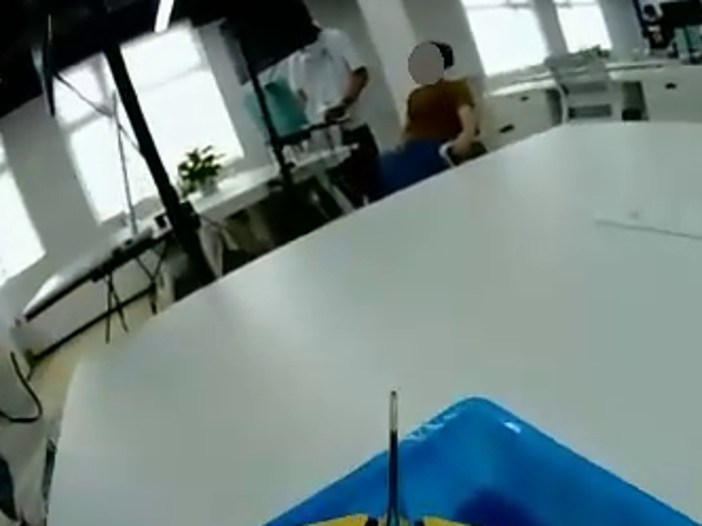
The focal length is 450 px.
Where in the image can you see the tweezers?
(394, 472)

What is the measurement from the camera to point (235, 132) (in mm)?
4369

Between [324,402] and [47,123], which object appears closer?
[324,402]

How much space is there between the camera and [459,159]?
207.0 cm

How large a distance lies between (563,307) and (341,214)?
7.109 ft

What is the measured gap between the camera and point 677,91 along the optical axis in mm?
1871

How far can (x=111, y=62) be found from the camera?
2.378ft

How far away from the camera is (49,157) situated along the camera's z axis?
3570mm

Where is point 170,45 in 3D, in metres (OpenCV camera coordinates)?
(-1.875, -2.248, 3.931)

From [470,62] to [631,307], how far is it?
4.47 meters

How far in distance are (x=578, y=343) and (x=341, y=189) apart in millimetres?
2193

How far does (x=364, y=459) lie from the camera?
0.23 metres

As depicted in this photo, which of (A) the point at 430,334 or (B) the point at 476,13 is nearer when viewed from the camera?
(A) the point at 430,334

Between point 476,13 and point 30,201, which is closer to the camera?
point 30,201

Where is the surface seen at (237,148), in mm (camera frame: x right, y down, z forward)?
(-1172, -1183, 4411)

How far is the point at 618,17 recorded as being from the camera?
528.0cm

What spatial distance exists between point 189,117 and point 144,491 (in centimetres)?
447.0

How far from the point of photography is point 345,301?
1.428 ft
